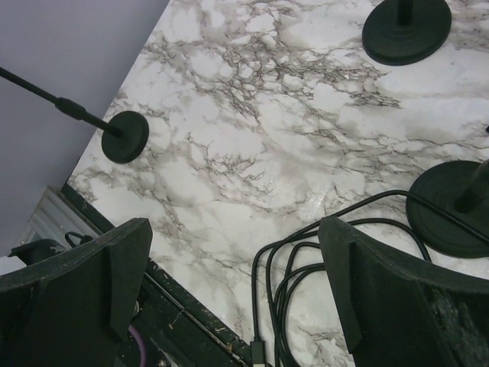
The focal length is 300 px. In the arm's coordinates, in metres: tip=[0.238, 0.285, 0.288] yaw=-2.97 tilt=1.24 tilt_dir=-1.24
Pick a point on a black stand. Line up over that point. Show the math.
Black stand: at (405, 30)
Spot straight below the gripper: (331, 262)
Gap right in the image: about 0.132 m
Gap up in the image: about 0.296 m
Image right, in the arm's axes = (cos(yaw), sin(yaw)) = (cos(-2.97), sin(-2.97)) = (-0.985, -0.171)
Image up, in the arm's axes = (-sin(yaw), cos(yaw)) = (0.171, -0.985)
Move = gap right * image right + gap up * image up = 0.132 * (-0.985, -0.171) + 0.296 * (0.171, -0.985) = (-0.079, -0.314) m
Target = tip + move = (0.238, 0.285) + (-0.079, -0.314) = (0.159, -0.029) m
Length of the move = sqrt((-0.079)^2 + (-0.314)^2) = 0.324 m
Lined up before moving (within 0.02 m)? 0.324 >= 0.02, so no
